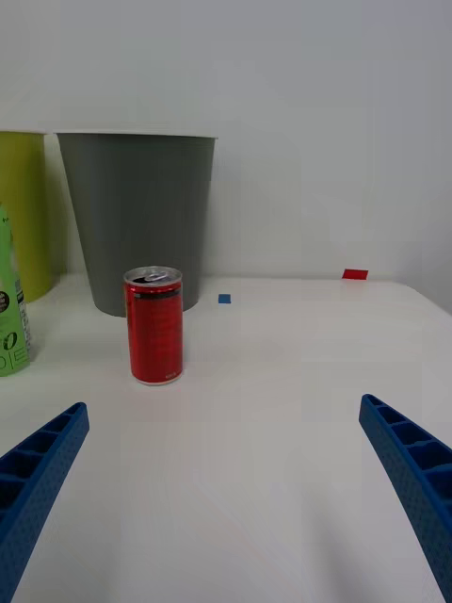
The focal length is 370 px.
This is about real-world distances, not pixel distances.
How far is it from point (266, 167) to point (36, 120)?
36.2 centimetres

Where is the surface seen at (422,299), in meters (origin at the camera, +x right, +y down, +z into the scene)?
(0.323, -0.005, 0.601)

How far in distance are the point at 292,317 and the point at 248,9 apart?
1.414 feet

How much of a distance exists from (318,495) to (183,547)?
9.6 cm

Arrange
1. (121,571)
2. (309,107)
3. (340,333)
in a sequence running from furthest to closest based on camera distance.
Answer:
(309,107), (340,333), (121,571)

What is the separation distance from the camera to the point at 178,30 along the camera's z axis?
0.513 meters

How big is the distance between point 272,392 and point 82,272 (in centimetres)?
45.3

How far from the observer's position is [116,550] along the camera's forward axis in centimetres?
21.0

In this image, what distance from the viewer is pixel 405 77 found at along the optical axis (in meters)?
0.546

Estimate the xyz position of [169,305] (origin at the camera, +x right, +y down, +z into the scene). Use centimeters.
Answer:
(-5.0, 0.3, 33.1)

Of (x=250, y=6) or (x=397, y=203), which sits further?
(x=397, y=203)

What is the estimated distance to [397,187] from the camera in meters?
0.614

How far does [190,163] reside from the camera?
437 mm

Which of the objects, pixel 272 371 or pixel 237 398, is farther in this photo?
pixel 272 371

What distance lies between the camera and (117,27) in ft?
1.674

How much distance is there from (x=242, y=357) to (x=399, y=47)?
1.652 ft

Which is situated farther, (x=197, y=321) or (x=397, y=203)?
(x=397, y=203)

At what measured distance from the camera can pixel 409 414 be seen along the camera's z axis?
33.1cm

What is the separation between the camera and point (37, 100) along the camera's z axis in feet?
1.789

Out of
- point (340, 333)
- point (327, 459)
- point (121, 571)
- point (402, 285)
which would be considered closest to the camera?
point (121, 571)

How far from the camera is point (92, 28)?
510 millimetres

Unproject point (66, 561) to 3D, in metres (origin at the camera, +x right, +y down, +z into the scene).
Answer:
(-0.088, 0.144, 0.204)

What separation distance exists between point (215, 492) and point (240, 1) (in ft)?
1.962
